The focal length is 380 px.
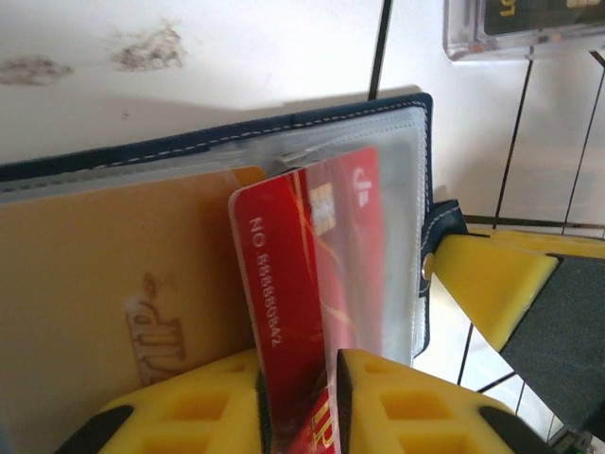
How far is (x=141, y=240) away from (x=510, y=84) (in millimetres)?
166

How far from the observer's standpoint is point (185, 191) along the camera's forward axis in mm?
75

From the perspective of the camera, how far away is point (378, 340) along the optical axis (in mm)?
121

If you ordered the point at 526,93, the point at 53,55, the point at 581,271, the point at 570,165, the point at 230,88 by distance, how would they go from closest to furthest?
1. the point at 53,55
2. the point at 230,88
3. the point at 581,271
4. the point at 526,93
5. the point at 570,165

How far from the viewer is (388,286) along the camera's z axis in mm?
120

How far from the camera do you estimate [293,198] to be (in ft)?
0.258

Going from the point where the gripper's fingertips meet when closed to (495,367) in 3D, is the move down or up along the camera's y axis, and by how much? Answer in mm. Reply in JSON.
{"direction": "down", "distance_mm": 48}

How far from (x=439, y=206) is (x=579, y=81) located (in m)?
0.147

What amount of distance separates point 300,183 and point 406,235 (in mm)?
58

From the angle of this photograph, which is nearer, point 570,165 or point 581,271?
point 581,271

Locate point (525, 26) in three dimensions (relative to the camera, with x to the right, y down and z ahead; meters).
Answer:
(0.074, -0.066, 0.121)

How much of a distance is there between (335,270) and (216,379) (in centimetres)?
3.9

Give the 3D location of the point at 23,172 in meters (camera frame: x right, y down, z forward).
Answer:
(-0.049, -0.010, 0.065)

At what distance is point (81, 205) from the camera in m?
0.066

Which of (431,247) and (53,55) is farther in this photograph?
(431,247)

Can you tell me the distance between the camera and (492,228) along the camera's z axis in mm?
181

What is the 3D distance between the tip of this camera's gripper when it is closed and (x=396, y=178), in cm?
6.2

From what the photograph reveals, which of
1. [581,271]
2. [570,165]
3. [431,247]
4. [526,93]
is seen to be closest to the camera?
[581,271]

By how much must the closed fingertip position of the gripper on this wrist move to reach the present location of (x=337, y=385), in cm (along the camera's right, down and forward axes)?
(0.7, 0.3, -0.4)

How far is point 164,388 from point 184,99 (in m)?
0.059

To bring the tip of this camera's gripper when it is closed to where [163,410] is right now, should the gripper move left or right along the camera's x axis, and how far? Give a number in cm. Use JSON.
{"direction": "left", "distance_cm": 2.5}

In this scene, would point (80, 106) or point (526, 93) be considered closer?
point (80, 106)

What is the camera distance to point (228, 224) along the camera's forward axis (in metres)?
0.080

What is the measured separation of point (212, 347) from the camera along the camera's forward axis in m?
0.084

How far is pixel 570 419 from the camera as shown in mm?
117

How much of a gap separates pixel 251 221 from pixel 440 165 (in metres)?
0.097

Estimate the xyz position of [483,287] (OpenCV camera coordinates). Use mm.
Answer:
(62, 20, 126)
